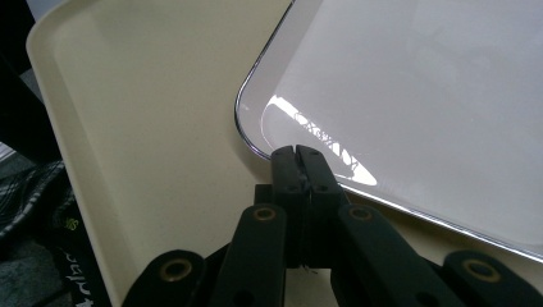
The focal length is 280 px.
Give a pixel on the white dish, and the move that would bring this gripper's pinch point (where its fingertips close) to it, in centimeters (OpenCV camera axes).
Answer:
(437,108), offset (6.9, -2.8, 1.8)

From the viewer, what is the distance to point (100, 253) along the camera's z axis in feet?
0.391

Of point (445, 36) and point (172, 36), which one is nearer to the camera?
point (445, 36)

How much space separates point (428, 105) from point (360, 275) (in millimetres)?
105

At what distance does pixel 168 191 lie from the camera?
0.460ft

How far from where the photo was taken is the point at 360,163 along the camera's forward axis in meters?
0.116

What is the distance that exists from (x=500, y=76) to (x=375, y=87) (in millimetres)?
56

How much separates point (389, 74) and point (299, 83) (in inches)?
1.84

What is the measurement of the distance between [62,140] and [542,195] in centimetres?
22.3

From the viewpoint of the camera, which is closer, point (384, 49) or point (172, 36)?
point (384, 49)

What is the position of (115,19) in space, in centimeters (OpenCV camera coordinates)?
(-11.6, -10.0, 20.7)

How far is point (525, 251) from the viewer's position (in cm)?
9.6

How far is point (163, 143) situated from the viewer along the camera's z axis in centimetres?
15.3

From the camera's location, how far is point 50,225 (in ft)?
0.705

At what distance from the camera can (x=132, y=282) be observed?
0.123 m

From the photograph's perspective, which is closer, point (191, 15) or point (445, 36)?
point (445, 36)

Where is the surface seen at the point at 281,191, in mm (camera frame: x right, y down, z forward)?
(3, 10, 75)

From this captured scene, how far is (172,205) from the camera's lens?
0.449ft
